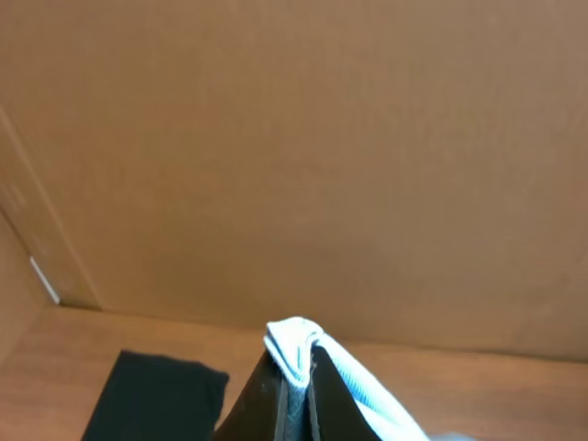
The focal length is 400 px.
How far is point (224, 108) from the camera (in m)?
0.46
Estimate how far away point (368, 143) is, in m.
0.48
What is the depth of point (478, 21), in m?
0.38
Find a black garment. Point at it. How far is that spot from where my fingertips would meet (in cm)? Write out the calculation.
Where the fingertips would meet: at (295, 362), depth ≈ 9.5 cm
Black garment: at (159, 403), depth ≈ 64.9 cm
Forward = object depth − fingertip depth = 64.9 − 9.5 = 55.4 cm
Right of the fingertips ≈ -22.8 cm
Down from the fingertips ≈ 26.5 cm
Total distance = √(forward² + right² + down²) = √(55.4² + (-22.8)² + 26.5²) = 65.5 cm
